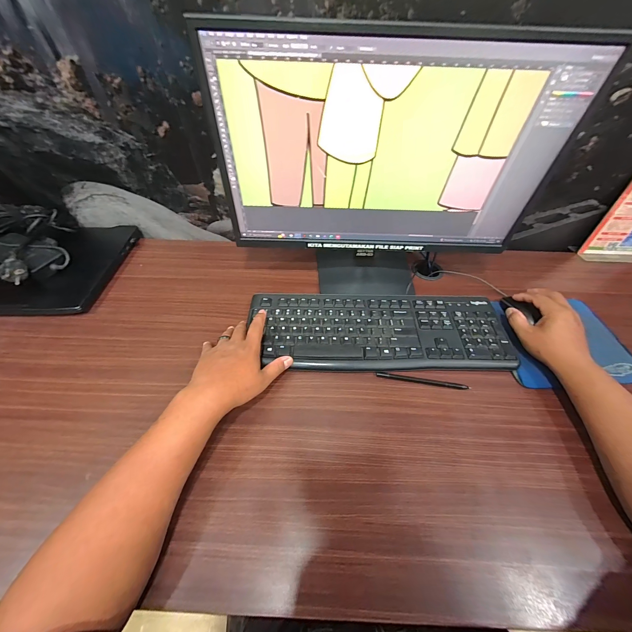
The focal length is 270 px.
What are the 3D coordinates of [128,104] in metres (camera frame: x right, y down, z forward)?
(-0.319, -0.360, 0.460)

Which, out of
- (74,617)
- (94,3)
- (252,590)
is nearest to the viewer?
(74,617)

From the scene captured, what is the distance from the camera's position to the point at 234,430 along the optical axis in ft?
1.220

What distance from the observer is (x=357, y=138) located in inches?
14.77

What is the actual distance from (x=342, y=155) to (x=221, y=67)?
17.8cm

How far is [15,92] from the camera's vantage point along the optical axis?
45.0cm

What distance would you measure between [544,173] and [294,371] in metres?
0.481

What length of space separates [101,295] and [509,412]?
28.66 inches

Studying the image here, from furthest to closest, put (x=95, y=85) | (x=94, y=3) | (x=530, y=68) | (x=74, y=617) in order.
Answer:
(x=95, y=85)
(x=94, y=3)
(x=530, y=68)
(x=74, y=617)

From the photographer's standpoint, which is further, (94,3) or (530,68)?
(94,3)

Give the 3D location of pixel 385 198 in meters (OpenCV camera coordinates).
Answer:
(0.113, -0.191, 0.439)

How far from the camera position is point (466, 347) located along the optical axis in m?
0.437

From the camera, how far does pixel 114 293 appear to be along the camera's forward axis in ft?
1.738

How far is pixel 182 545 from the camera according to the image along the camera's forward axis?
294 mm

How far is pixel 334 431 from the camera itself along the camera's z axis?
372mm

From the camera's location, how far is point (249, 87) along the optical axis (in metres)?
0.334

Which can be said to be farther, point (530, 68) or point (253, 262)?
point (253, 262)

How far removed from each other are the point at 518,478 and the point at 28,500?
23.24 inches

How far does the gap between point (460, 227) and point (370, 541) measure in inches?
18.96

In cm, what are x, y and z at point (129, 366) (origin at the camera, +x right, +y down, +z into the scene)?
(-29.6, 8.0, 42.7)

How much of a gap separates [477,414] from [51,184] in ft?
3.020

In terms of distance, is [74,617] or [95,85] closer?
[74,617]

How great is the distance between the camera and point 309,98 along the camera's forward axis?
34.2 centimetres
